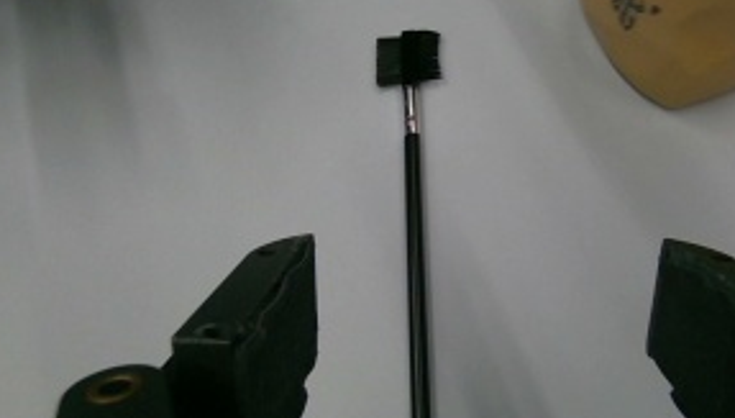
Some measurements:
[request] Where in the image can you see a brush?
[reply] column 413, row 270
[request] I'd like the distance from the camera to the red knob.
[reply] I can't answer that: there isn't a red knob in the photo.
